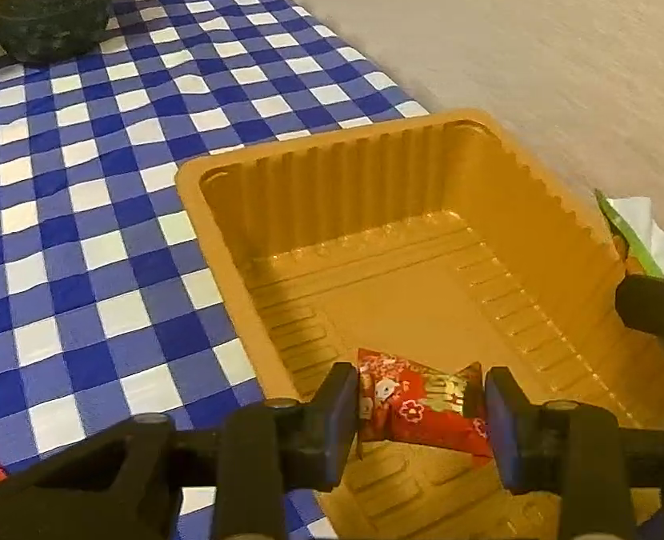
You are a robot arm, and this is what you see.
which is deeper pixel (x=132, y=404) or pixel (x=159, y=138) pixel (x=159, y=138)
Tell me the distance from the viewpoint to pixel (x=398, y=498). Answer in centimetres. approx. 27.1 centimeters
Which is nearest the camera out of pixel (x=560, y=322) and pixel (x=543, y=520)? pixel (x=543, y=520)
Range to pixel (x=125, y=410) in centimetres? approx. 29.3 centimeters
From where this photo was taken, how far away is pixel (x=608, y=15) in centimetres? approx. 32.0 centimeters
